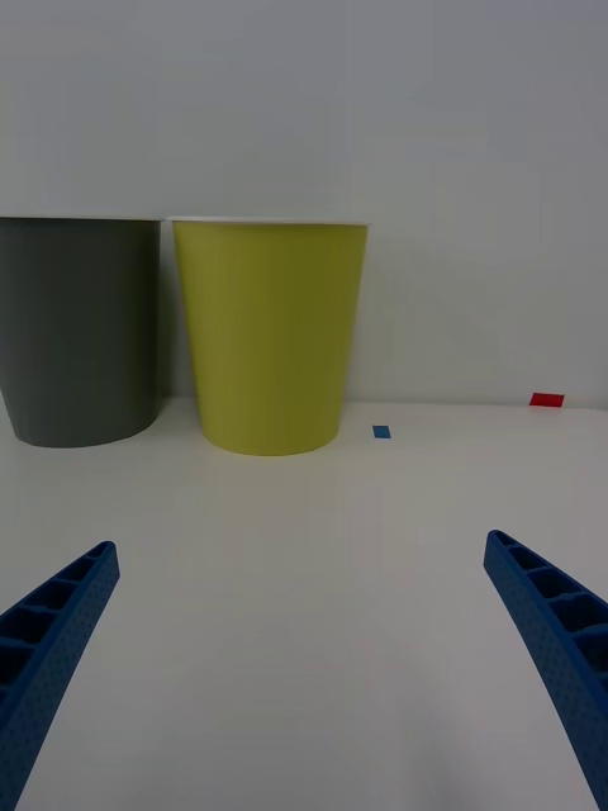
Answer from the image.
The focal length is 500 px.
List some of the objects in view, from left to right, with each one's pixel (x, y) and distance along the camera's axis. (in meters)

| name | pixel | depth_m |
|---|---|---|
| dark gray cup | [79, 297] | 0.458 |
| yellow cup | [270, 306] | 0.445 |

